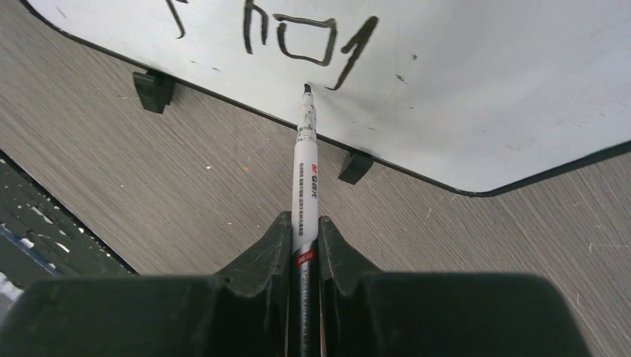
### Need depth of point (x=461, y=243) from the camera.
252 mm

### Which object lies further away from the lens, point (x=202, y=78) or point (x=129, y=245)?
point (x=129, y=245)

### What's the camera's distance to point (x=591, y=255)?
244 mm

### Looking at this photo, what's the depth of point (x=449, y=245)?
253 mm

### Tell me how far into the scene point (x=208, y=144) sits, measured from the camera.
242 mm

